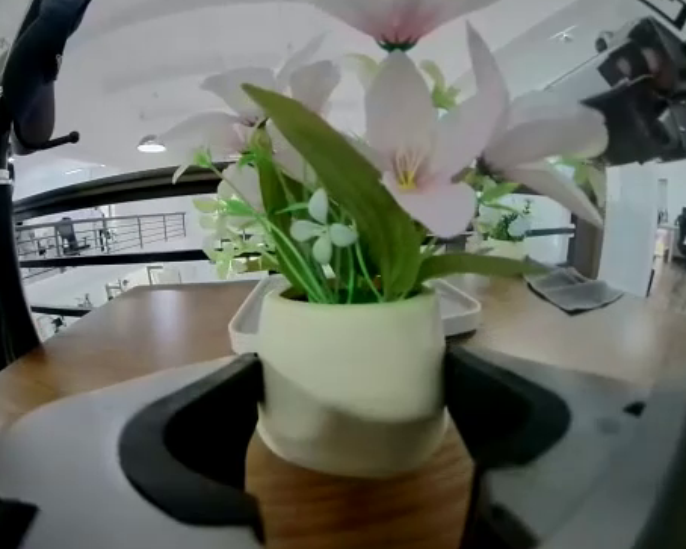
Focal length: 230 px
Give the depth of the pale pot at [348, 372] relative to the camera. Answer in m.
0.083 meters or so.
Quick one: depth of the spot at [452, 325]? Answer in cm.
Close to 25.9 centimeters.
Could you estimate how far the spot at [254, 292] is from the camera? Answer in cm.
Looks like 35.9 centimeters.
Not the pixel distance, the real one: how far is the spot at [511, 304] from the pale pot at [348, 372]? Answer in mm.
372 millimeters
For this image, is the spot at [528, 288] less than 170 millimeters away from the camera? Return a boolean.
False
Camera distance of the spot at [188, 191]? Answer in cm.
The spot at [188, 191] sits about 50.3 centimeters away.
